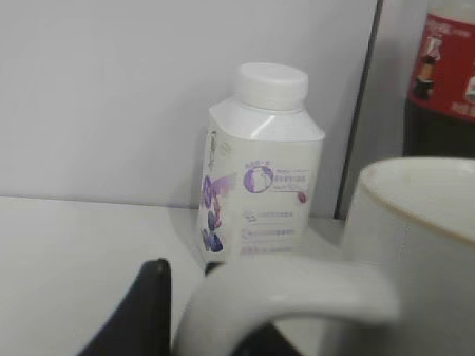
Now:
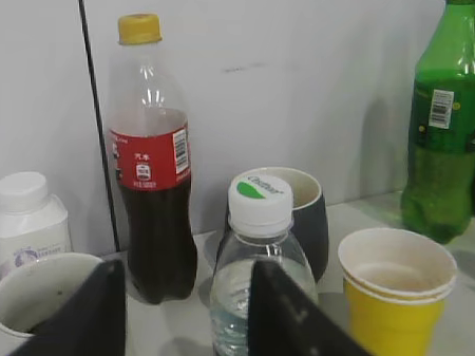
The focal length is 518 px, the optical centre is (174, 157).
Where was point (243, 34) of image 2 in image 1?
out of view
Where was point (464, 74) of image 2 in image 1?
out of view
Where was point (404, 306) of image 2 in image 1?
out of view
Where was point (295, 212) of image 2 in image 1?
out of view
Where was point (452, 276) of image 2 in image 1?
out of view
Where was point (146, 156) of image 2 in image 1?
out of view
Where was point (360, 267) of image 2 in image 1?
out of view
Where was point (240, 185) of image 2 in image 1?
out of view
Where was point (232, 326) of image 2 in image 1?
out of view
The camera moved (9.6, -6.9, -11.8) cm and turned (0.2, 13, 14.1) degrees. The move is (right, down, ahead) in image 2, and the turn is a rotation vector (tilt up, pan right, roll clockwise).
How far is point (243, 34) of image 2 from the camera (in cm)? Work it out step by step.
Match in image 1: out of view, so can't triangulate
Estimated depth: about 47.2 cm
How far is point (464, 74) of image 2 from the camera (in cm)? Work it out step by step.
Match in image 1: out of view, so can't triangulate
Estimated depth: about 42.6 cm
